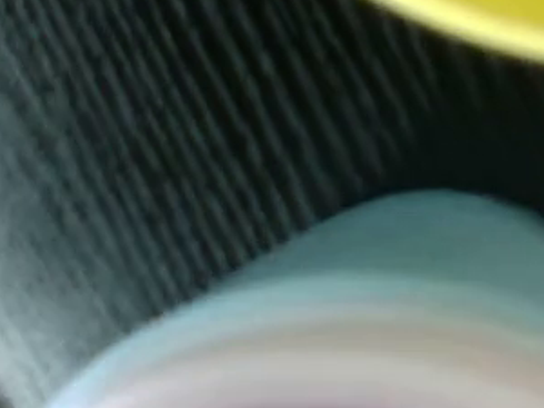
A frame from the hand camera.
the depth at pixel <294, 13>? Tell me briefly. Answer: From the lens, pixel <294, 13> is about 16.8 cm away.
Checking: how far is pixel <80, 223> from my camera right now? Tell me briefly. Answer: Pixel <80, 223> sits 18.3 cm from the camera.
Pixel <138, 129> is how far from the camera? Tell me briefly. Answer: Pixel <138, 129> is at a depth of 17.7 cm.
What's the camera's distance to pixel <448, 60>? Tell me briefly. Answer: The range from the camera to pixel <448, 60> is 16.5 cm.
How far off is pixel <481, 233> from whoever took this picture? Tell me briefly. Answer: The photo places pixel <481, 233> at a depth of 16.6 cm.
